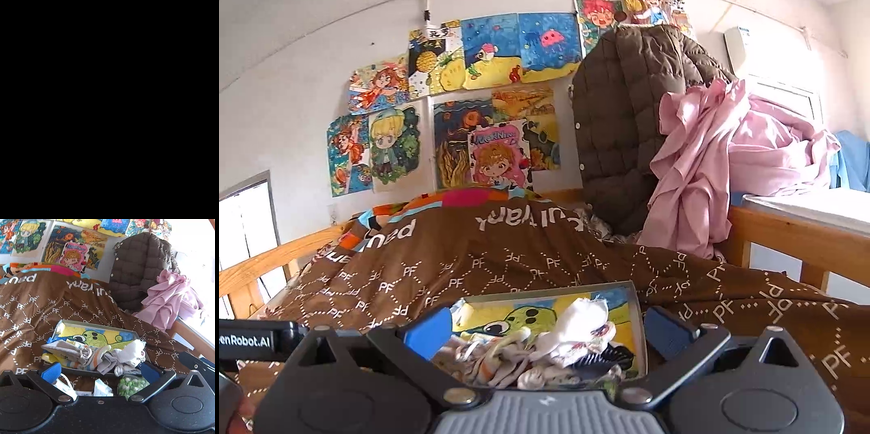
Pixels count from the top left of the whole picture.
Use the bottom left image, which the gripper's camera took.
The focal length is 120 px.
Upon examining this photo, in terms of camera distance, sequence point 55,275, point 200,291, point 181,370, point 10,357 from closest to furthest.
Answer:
point 10,357, point 181,370, point 55,275, point 200,291

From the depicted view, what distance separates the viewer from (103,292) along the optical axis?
712 millimetres

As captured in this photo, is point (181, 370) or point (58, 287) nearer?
point (181, 370)

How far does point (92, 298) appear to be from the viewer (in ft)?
2.170

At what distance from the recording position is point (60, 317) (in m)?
0.536

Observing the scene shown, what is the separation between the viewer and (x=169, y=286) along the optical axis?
637 millimetres

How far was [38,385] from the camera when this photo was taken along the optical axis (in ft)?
0.215

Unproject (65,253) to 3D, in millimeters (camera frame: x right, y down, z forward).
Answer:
(-362, -646, 906)

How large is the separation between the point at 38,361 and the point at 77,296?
405mm

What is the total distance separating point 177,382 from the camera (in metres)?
0.081

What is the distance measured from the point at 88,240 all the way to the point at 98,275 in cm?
37.1

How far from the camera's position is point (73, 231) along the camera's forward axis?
2.729 feet

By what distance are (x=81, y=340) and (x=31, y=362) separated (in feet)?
0.717

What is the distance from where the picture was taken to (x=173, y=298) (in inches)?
23.32

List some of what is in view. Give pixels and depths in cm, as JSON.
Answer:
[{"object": "brown bedspread", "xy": [17, 318], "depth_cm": 38.9}, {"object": "brown quilted jacket", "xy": [134, 268], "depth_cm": 79.9}, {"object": "shallow box", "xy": [95, 326], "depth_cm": 55.6}, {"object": "green-and-white bag", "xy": [131, 386], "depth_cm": 30.4}, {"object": "grey drawstring pouch", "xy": [65, 351], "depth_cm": 33.5}]

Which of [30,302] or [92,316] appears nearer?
[30,302]

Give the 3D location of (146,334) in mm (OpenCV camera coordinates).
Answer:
(186, 36, 576)

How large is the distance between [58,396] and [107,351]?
31.5 centimetres
